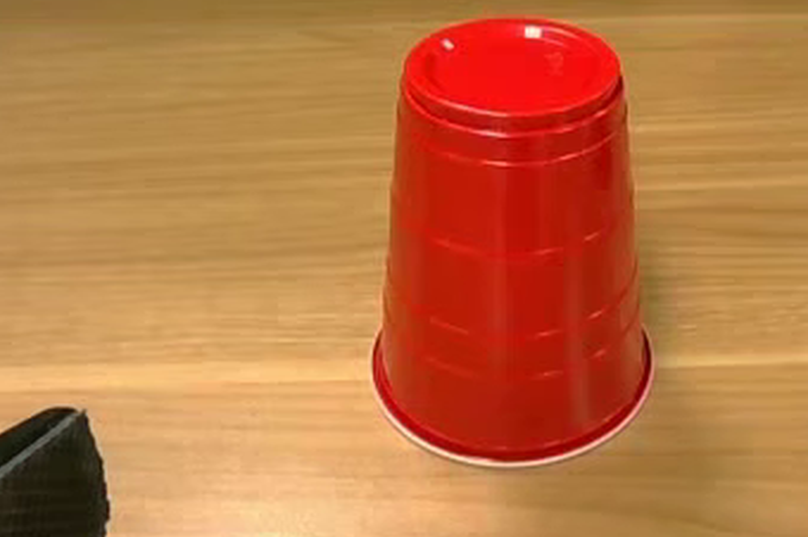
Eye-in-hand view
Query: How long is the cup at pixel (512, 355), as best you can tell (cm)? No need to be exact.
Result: 13 centimeters
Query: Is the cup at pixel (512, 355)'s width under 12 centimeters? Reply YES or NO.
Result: YES
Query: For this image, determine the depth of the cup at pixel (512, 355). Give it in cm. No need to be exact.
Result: 26 centimeters
